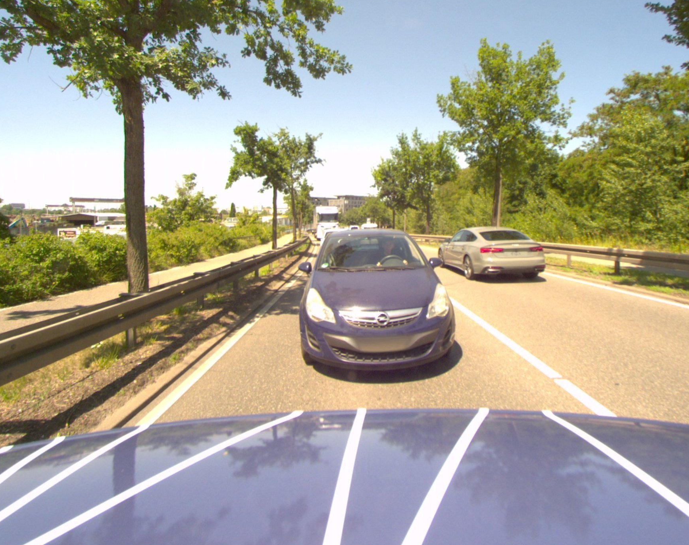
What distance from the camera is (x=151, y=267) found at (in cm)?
1203

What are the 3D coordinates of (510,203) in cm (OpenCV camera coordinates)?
(1694, -698, 3515)

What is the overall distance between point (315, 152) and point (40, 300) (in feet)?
80.7

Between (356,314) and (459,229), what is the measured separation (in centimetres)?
4444

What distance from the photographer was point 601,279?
901cm

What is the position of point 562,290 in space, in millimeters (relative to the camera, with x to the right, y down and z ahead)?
(4985, 405, 8070)

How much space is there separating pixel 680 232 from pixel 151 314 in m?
22.8

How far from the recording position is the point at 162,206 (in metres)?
22.3

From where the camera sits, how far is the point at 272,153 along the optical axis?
1635 cm

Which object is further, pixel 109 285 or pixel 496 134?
pixel 496 134

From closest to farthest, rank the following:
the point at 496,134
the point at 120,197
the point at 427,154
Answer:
1. the point at 120,197
2. the point at 496,134
3. the point at 427,154

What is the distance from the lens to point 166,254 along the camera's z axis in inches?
530

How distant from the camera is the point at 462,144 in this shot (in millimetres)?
15819

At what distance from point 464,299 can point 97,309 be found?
7.43m

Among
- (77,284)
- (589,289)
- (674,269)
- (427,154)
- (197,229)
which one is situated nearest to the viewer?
(674,269)

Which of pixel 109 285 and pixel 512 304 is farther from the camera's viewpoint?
pixel 109 285

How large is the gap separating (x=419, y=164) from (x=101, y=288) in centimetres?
2324

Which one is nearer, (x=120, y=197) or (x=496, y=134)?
(x=120, y=197)

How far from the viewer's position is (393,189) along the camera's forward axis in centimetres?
3899

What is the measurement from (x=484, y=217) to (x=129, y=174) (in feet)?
107

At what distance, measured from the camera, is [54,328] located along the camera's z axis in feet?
20.1

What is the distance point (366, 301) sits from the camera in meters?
3.75

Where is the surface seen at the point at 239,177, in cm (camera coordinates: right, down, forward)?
(-448, -411, 1542)
